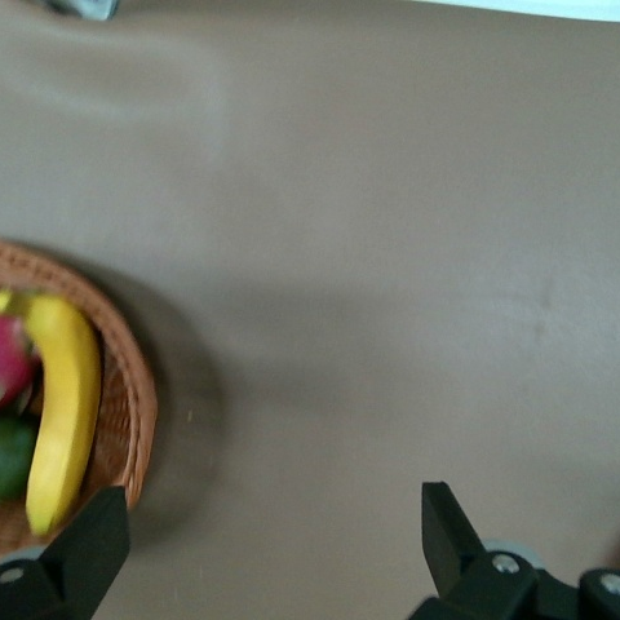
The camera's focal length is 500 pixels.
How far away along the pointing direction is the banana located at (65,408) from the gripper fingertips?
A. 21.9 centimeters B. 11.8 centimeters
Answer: A.
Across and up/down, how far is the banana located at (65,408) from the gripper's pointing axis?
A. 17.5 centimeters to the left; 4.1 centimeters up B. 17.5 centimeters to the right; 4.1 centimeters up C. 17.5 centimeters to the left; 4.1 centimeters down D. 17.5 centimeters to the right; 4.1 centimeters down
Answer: C.
